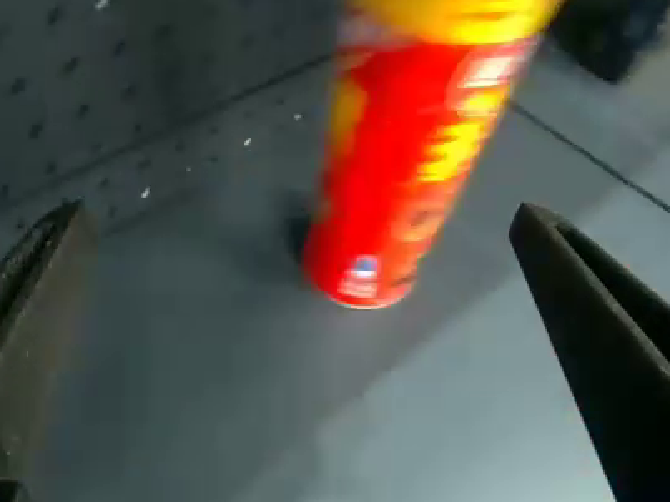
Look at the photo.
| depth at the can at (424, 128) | 7.9in. |
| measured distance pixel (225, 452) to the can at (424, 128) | 6.4in. |
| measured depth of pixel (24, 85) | 8.5in. |
